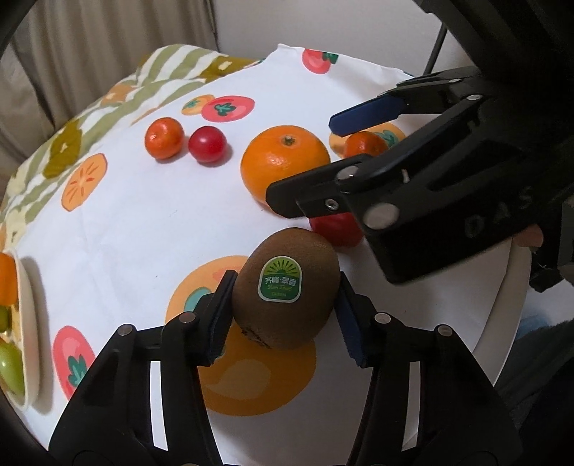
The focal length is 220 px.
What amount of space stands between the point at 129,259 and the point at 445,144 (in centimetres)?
19.0

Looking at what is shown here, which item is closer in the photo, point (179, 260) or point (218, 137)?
point (179, 260)

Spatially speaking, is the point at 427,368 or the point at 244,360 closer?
the point at 427,368

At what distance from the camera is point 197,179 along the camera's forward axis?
0.556ft

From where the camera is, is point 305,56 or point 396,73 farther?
point 305,56

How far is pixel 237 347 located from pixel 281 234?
6.9cm

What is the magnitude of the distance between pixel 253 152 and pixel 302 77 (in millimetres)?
203

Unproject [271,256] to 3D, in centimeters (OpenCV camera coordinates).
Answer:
(-0.6, 1.6, 9.6)

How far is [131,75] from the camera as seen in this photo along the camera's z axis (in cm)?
75.3

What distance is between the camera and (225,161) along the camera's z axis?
17.8cm

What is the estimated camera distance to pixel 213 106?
0.736 ft

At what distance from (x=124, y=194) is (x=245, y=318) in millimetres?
165

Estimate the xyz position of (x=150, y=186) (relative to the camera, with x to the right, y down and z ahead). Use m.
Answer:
(-0.118, -0.029, 0.167)

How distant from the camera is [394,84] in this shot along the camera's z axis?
17.3 cm

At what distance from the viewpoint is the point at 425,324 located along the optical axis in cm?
10.9

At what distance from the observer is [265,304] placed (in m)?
0.084

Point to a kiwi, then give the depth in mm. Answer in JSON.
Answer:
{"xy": [287, 287], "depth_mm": 86}

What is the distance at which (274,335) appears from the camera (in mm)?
84
